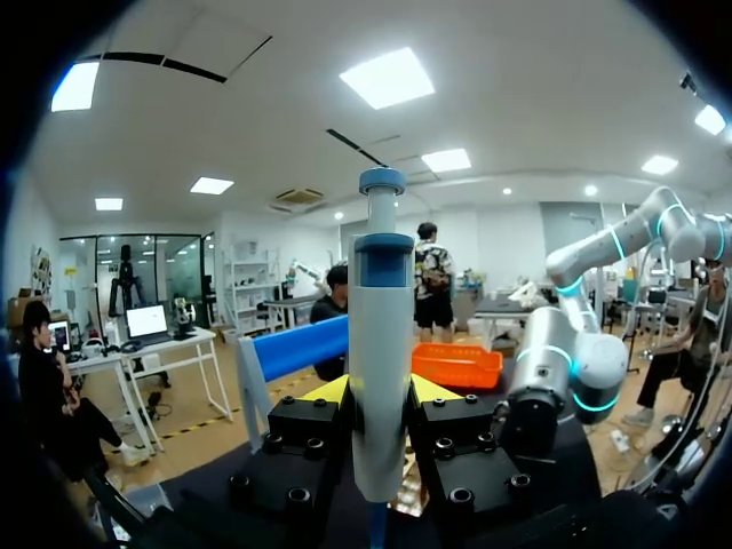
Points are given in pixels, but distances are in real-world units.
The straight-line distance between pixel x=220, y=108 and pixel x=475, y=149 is 2.92 m.
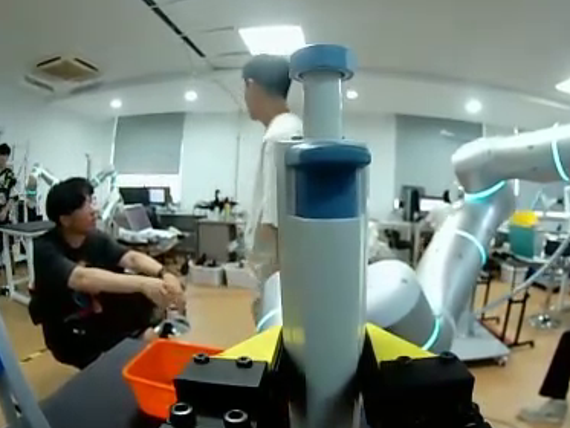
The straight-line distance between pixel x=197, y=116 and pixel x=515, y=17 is 5.01 m.
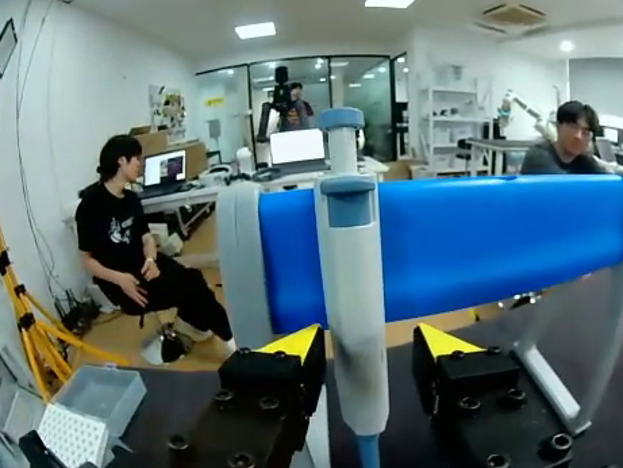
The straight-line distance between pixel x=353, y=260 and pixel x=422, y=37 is 4.92 m.
